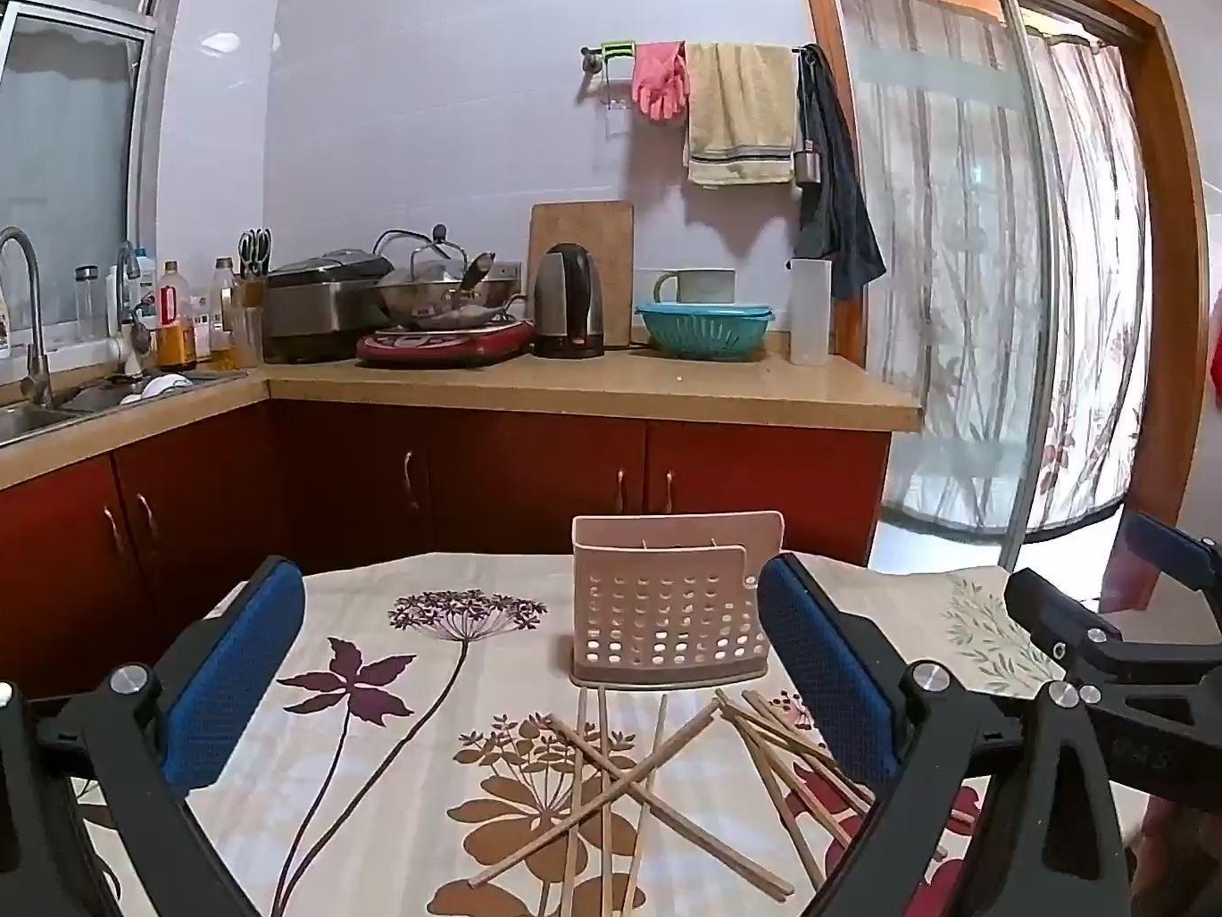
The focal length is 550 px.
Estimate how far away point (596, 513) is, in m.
0.842
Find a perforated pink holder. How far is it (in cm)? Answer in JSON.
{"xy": [664, 590], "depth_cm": 41.0}
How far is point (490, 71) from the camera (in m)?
1.278
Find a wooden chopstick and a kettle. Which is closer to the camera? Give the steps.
Wooden chopstick: pixel (634, 869), depth ≈ 25.0 cm
Kettle: pixel (569, 288), depth ≈ 105.8 cm
Depths: 25.0 < 105.8
Closer to the camera: wooden chopstick
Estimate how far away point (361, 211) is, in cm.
147.7
